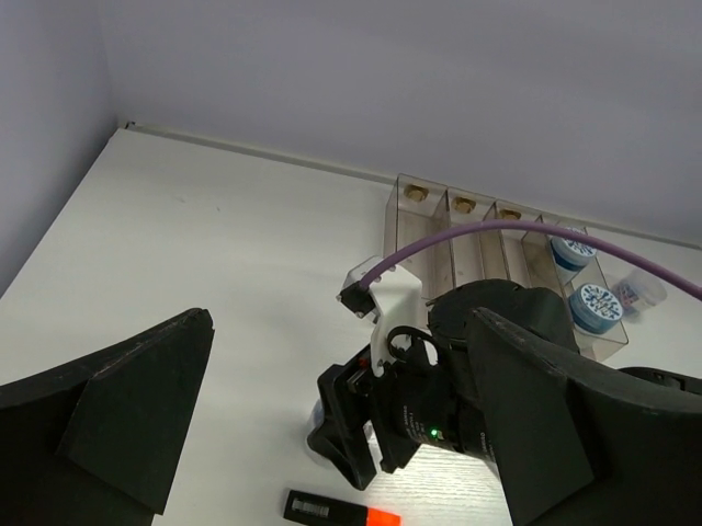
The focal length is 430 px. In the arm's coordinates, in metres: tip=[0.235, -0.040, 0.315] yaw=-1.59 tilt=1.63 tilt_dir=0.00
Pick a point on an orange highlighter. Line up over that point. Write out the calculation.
Orange highlighter: at (305, 509)
Going straight down, the gripper lands at: (266, 521)
Offset right in the image ≈ 0.032 m
Offset up in the image ≈ 0.009 m
Image right, in the arm's axes = (cos(yaw), sin(yaw)) = (cos(-1.59), sin(-1.59)) = (-0.019, -1.000)
Image up, in the arm's axes = (-sin(yaw), cos(yaw)) = (1.000, -0.019)
Move = offset right · image right + offset up · image up = 0.032 · (-0.019, -1.000) + 0.009 · (1.000, -0.019) = (0.008, -0.032) m
New position = tip + move = (0.235, -0.040) + (0.008, -0.032) = (0.243, -0.072) m
Distance to move = √(0.008² + (-0.032)²) = 0.033 m
Lined up before the move (within 0.02 m)? 0.033 ≥ 0.02, so no
